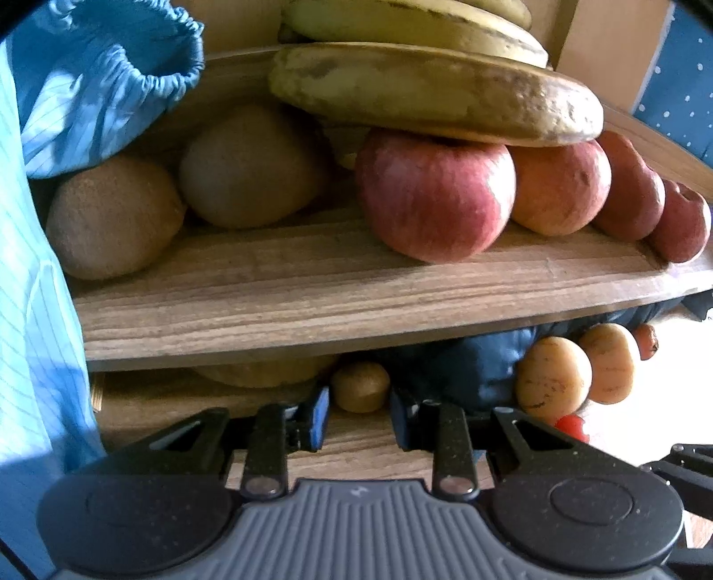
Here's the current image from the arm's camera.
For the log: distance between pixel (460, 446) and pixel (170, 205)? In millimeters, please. About 132 mm apart.
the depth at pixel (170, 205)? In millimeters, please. It's 112 mm away.
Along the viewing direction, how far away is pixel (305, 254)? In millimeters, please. Roughly 134 mm.
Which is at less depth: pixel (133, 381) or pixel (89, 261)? Pixel (89, 261), by the look of it.
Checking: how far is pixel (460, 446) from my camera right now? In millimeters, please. Estimated at 76 mm.
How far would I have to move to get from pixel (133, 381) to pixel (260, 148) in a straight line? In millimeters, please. I'd say 151 mm.
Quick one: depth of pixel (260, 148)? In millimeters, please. 110 mm or so.
